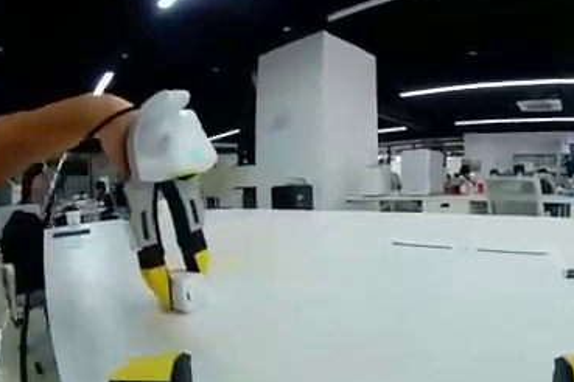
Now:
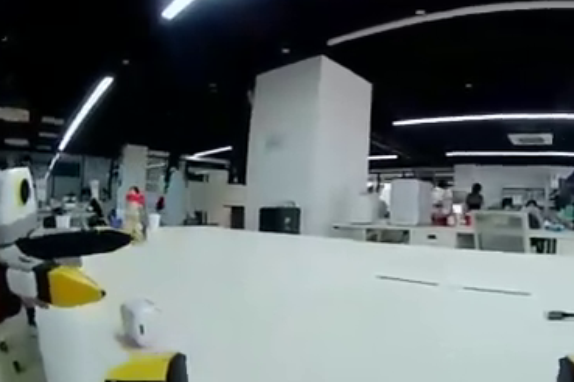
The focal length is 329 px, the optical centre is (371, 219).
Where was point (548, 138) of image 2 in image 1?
[556, 104]
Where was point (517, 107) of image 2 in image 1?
[523, 74]
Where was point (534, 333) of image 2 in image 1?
[551, 292]
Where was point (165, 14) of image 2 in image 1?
[160, 4]
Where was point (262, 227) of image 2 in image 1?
[274, 205]
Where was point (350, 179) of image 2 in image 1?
[360, 153]
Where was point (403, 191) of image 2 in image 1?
[414, 162]
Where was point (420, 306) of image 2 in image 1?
[435, 270]
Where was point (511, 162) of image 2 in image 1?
[520, 129]
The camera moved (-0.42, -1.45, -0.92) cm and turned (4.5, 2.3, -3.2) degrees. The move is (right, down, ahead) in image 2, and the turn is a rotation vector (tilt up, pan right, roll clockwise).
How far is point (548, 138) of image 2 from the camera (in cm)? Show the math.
Same point in image 1: (556, 104)
Lens distortion: too large to triangulate
Depth by eye ~ 491.6 cm
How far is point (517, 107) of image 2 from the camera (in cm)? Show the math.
Same point in image 1: (523, 74)
Lens distortion: too large to triangulate
Depth by eye ~ 463.1 cm
